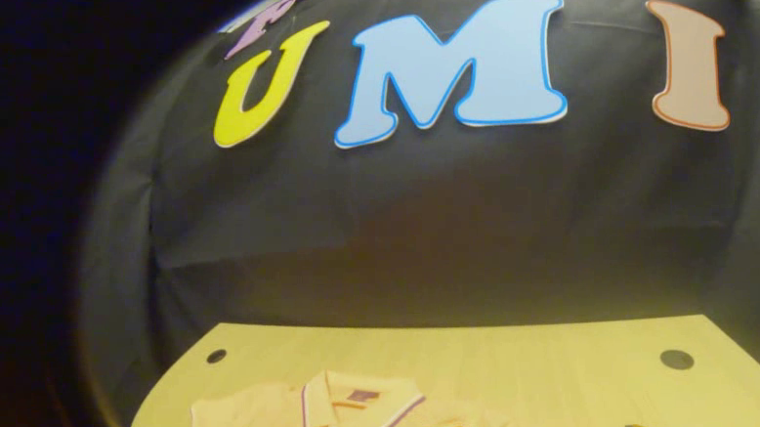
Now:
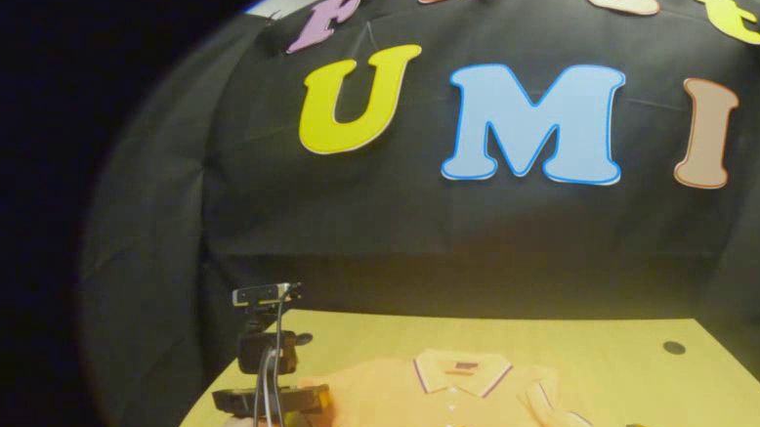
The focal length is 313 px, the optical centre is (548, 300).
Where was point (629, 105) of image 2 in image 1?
[574, 27]
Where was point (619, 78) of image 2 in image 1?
[556, 2]
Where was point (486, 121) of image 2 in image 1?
[386, 73]
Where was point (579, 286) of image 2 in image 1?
[532, 277]
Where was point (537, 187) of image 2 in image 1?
[451, 138]
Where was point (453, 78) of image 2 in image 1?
[356, 40]
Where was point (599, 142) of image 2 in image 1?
[532, 69]
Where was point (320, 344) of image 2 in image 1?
[229, 364]
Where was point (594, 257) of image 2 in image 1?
[547, 233]
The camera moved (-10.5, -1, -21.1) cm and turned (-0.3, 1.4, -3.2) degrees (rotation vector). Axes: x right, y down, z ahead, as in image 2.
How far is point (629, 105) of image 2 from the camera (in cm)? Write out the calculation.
Same point in image 1: (574, 27)
Lens distortion: too large to triangulate
Estimated depth ≈ 48.8 cm
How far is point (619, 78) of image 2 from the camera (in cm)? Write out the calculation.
Same point in image 1: (556, 2)
Lens distortion: too large to triangulate
Estimated depth ≈ 45.7 cm
